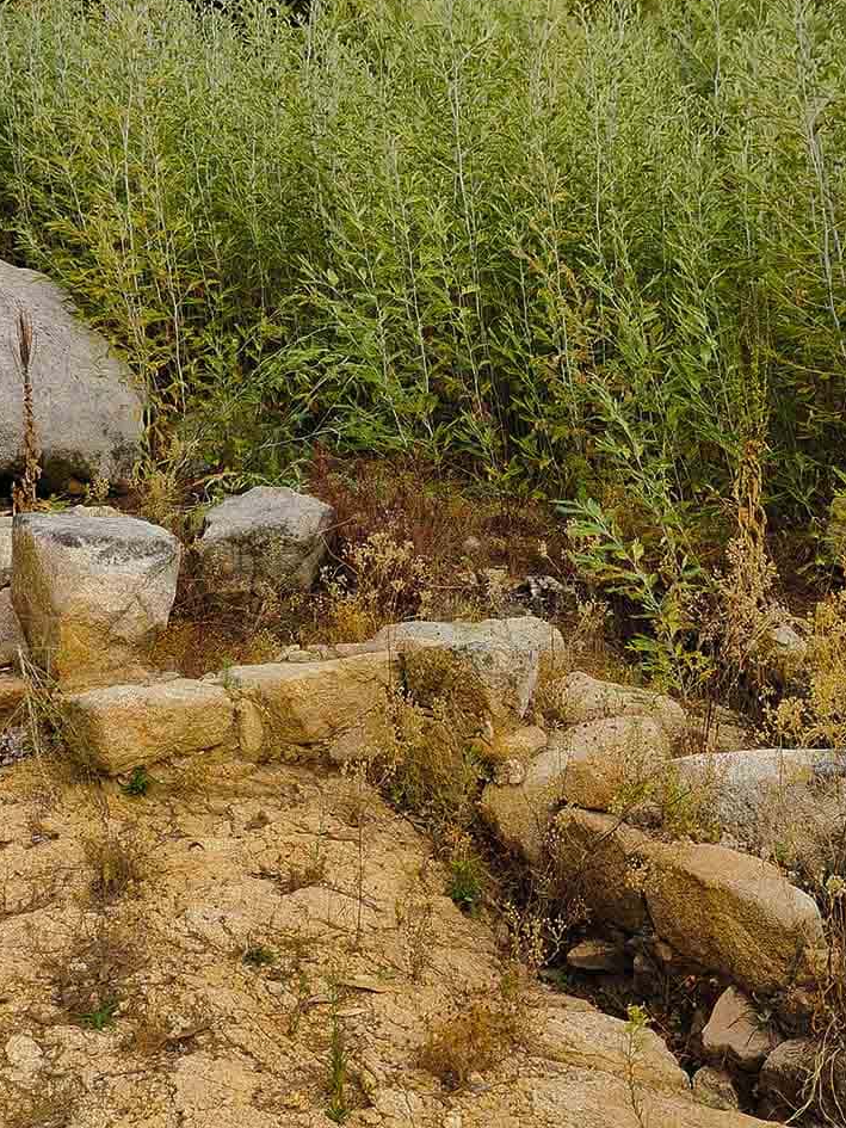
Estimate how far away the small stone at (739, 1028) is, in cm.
276.0
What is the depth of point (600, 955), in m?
3.086
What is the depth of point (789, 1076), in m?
2.629
